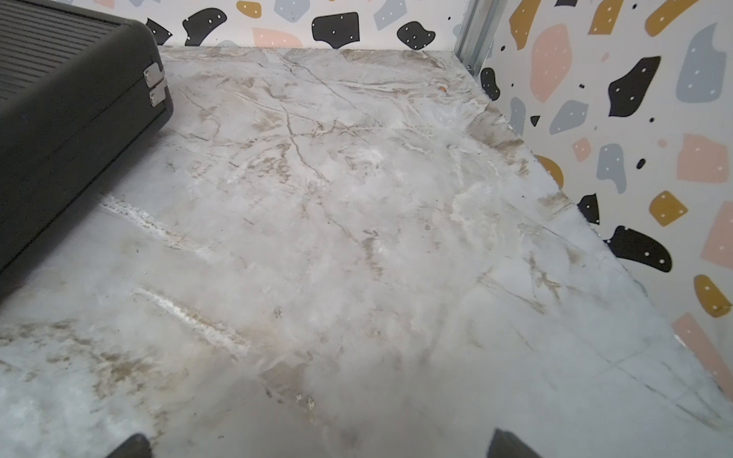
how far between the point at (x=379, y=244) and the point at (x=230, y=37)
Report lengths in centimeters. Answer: Somewhere around 31.8 centimeters.
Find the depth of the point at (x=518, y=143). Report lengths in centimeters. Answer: Around 32.5 centimeters.
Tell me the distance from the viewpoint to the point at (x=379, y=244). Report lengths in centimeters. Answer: Depth: 22.1 centimeters.
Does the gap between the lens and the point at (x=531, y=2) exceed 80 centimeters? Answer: no
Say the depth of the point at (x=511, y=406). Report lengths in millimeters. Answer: Estimated at 170 millimeters.
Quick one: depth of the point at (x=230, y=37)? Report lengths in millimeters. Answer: I'd estimate 392 millimeters.
